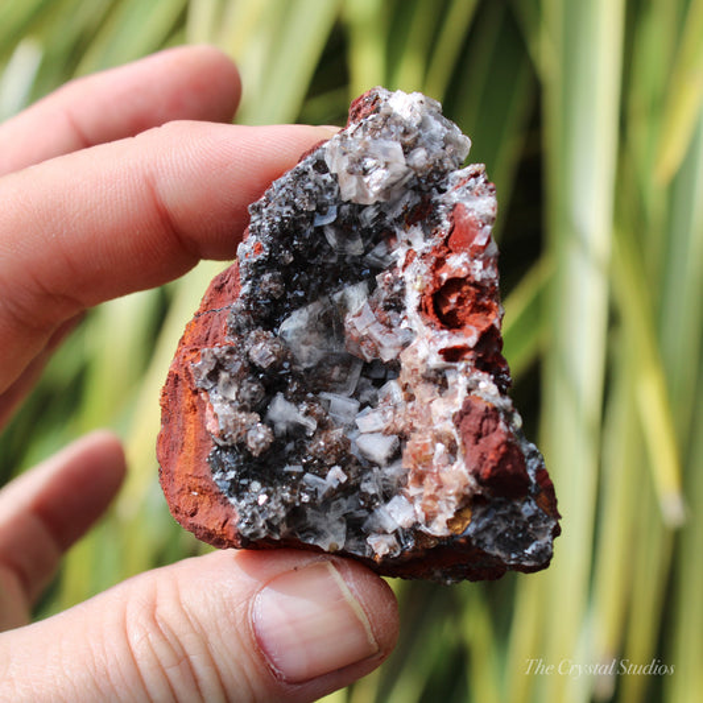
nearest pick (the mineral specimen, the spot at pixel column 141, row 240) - The mineral specimen
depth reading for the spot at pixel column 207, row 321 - 154 millimetres
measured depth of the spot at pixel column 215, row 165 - 186 millimetres
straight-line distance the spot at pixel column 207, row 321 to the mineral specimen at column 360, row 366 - 22 millimetres
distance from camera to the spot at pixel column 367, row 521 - 153 millimetres
